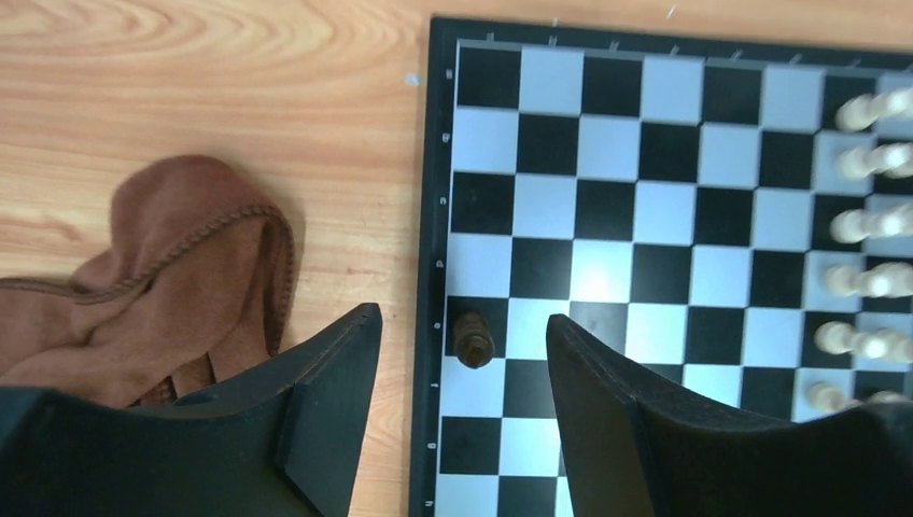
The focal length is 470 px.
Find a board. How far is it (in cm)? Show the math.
Pixel: (635, 191)
Edge pixels: (420, 266), (820, 283)
Size in the image = sqrt((820 - 420)^2 + (283 - 266)^2) = 400 px
Physical size ≈ 21.4 cm
Depth = focal length * physical size / size in the image = 470 * 21.4 / 400 = 25.1 cm
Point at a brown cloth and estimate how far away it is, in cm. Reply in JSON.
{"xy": [166, 317], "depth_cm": 20.2}
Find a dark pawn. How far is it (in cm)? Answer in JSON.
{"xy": [474, 345], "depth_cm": 18.6}
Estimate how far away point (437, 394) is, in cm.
24.0
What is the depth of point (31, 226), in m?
0.241
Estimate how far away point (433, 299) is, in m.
0.237
